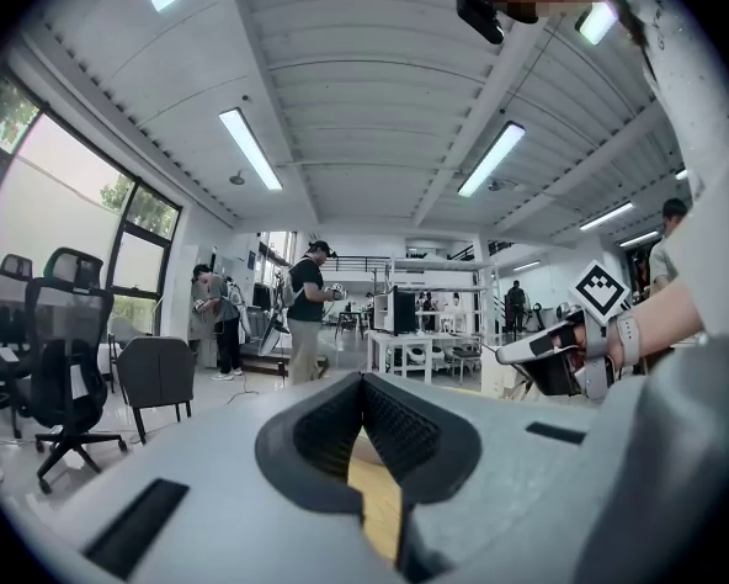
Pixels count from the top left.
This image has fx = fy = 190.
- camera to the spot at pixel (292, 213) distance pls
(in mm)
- 3259 millimetres from the camera.
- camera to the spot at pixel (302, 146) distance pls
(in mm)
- 1731 millimetres from the camera.
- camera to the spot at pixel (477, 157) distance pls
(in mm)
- 1783 millimetres from the camera.
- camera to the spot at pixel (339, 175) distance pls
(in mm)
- 2298 millimetres from the camera.
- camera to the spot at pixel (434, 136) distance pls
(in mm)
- 1591 millimetres from the camera.
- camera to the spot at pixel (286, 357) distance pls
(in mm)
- 2813 millimetres from the camera.
